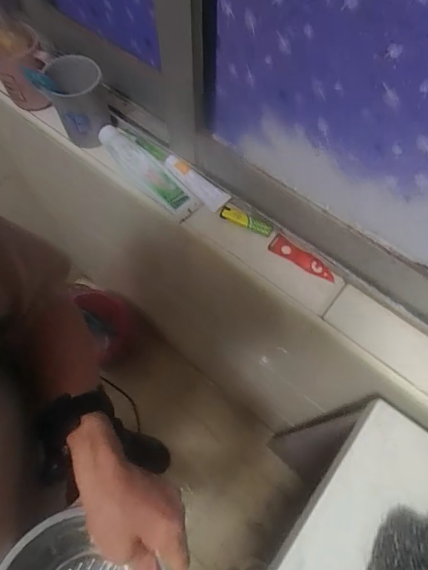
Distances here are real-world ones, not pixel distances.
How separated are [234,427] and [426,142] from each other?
1.098m

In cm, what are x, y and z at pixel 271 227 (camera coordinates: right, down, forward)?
(8.4, -8.3, 56.7)

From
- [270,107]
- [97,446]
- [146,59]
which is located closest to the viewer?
[97,446]

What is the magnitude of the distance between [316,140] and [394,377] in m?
0.313

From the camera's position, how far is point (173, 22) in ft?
1.538

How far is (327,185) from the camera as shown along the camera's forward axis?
46.1 cm

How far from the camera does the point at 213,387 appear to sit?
1.299m

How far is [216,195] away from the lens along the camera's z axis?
58.5cm

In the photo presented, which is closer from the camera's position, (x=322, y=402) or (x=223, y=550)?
(x=322, y=402)

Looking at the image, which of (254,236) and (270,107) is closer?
(270,107)

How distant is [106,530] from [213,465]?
3.265 feet

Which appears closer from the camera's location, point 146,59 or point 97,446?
point 97,446

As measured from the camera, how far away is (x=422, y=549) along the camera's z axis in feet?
1.299

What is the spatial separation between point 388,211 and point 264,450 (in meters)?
1.017

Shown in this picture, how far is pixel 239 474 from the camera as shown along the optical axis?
1231 millimetres

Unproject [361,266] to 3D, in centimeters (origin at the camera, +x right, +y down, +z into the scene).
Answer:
(20.1, -2.5, 53.2)

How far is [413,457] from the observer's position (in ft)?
1.532

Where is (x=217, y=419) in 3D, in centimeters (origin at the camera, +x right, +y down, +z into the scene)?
(1.1, 43.9, 128.0)

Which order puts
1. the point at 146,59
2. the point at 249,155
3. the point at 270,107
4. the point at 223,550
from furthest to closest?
the point at 223,550 > the point at 146,59 > the point at 249,155 > the point at 270,107

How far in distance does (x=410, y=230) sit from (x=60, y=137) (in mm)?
532

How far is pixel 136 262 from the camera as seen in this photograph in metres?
0.853

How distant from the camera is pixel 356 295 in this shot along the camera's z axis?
548mm

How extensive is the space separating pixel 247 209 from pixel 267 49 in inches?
8.99
